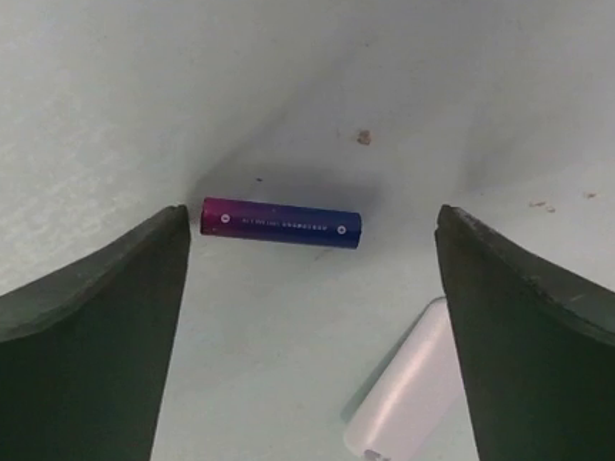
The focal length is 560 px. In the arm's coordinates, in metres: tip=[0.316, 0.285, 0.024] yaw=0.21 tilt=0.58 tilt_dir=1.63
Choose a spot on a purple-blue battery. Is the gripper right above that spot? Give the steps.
Purple-blue battery: at (226, 217)
Where the gripper would land: (311, 215)
Error right in the image: about -0.022 m
Error up in the image: about 0.001 m
Image right, in the arm's axes = (cos(yaw), sin(yaw)) = (cos(0.21), sin(0.21)) = (0.978, 0.208)
Image up, in the arm's axes = (-sin(yaw), cos(yaw)) = (-0.208, 0.978)
Move = error right * image right + error up * image up = -0.022 * (0.978, 0.208) + 0.001 * (-0.208, 0.978) = (-0.022, -0.004) m
New position = tip + move = (0.316, 0.285) + (-0.022, -0.004) = (0.294, 0.281) m
Distance to move = sqrt((-0.022)^2 + (-0.004)^2) = 0.022 m
Lined up (within 0.02 m)? 0.022 >= 0.02, so no
